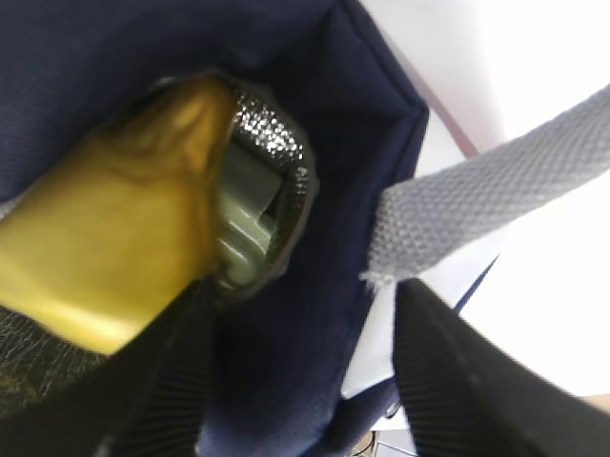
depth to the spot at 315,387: 0.116m
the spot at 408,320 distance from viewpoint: 0.103m
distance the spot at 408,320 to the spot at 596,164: 0.051m
